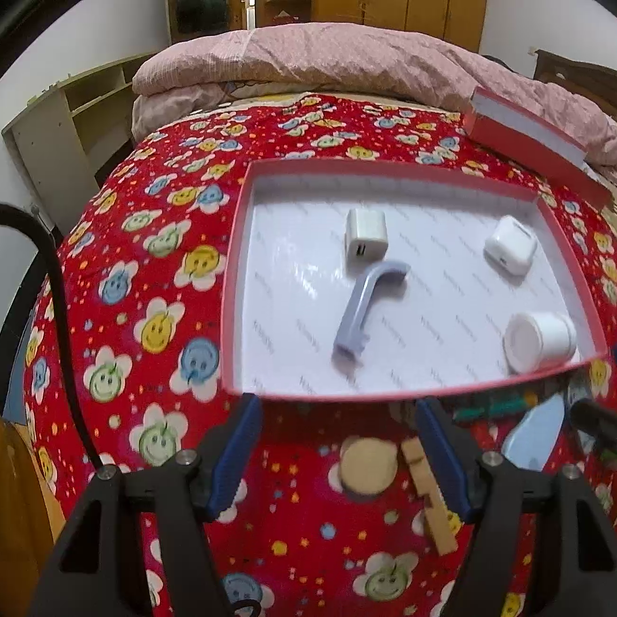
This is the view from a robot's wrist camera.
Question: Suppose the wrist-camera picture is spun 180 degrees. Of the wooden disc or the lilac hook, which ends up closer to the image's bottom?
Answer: the lilac hook

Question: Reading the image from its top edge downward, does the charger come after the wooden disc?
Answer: no

